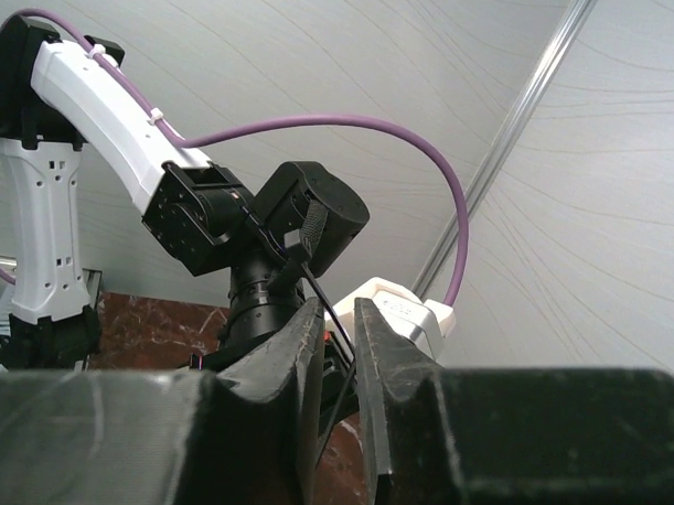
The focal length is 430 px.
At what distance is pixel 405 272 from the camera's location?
3.536ft

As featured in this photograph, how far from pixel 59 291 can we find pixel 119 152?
0.206 metres

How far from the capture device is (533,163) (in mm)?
884

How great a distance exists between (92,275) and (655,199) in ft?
3.215

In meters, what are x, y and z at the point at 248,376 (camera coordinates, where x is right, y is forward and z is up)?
(-0.016, 0.077, -0.022)

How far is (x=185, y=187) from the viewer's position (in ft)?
1.053

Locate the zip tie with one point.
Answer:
[323, 298]

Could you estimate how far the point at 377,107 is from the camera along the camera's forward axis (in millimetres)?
839

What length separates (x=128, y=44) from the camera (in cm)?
66.1

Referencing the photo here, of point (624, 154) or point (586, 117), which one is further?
point (586, 117)

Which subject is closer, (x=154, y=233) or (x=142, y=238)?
(x=154, y=233)

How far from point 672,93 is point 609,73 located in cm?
12.9

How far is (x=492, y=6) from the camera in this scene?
80.9 cm

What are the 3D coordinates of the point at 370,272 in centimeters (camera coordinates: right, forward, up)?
(8.0, 104.0, -4.9)

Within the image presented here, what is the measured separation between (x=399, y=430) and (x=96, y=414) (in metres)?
0.031

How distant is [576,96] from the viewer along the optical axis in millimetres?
824

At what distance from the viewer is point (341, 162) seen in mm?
871

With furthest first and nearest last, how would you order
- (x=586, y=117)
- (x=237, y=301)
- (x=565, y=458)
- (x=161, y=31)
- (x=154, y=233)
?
(x=586, y=117)
(x=161, y=31)
(x=154, y=233)
(x=237, y=301)
(x=565, y=458)
